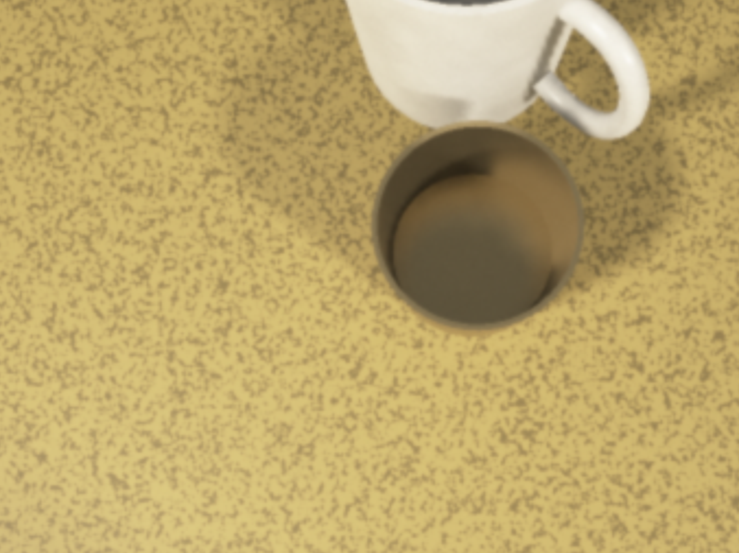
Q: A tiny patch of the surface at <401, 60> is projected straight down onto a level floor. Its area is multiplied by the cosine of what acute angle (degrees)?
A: approx. 88°
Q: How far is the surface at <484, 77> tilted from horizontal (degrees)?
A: approx. 88°
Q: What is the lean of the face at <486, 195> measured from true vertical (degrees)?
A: approx. 90°
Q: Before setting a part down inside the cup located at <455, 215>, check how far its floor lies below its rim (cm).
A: approx. 5.8 centimeters
